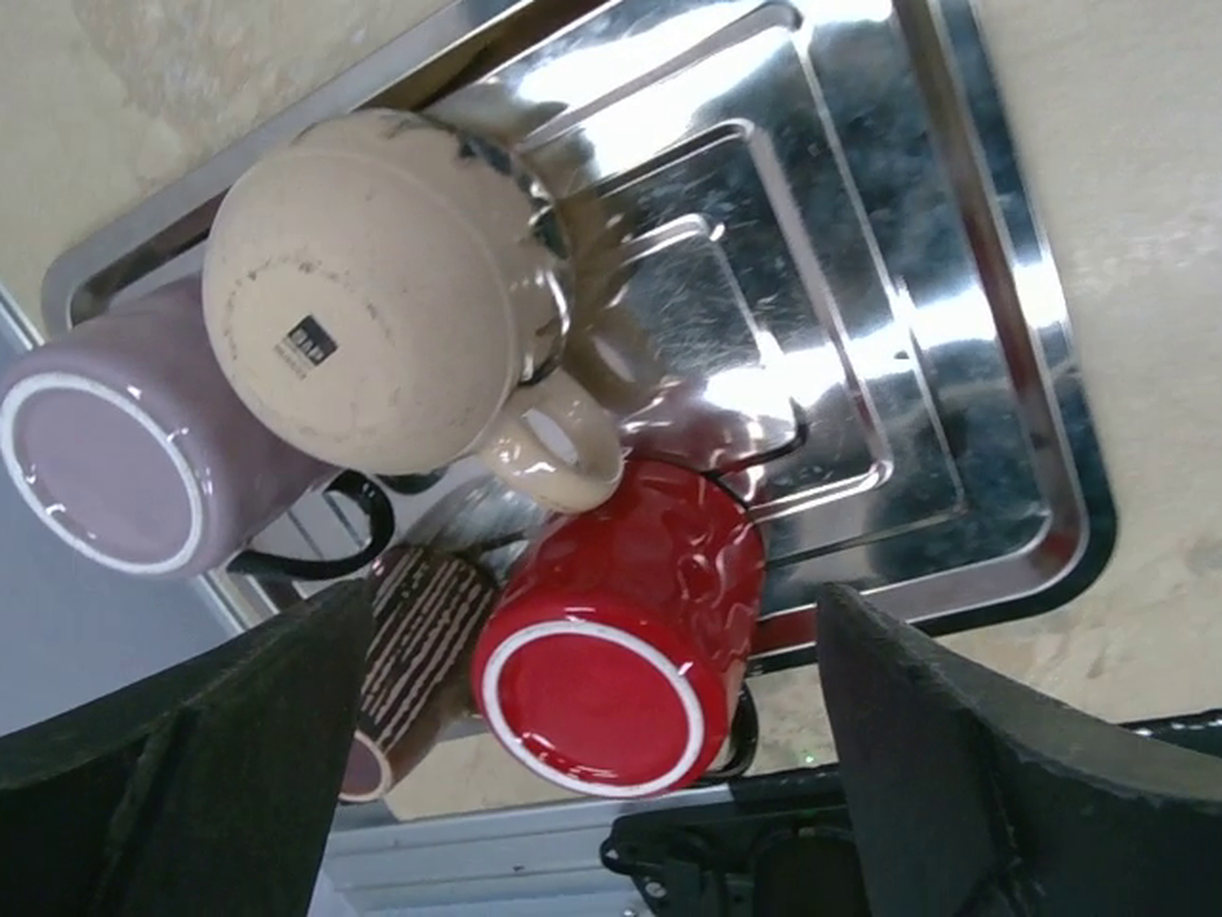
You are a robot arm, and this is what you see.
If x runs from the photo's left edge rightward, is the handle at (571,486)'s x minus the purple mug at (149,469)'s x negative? no
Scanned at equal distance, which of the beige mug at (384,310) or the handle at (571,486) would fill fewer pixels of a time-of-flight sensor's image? the handle
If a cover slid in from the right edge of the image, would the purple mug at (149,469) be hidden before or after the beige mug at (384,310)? after
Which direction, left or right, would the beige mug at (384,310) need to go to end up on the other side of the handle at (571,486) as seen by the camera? right
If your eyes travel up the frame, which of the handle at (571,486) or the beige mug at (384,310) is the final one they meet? the beige mug
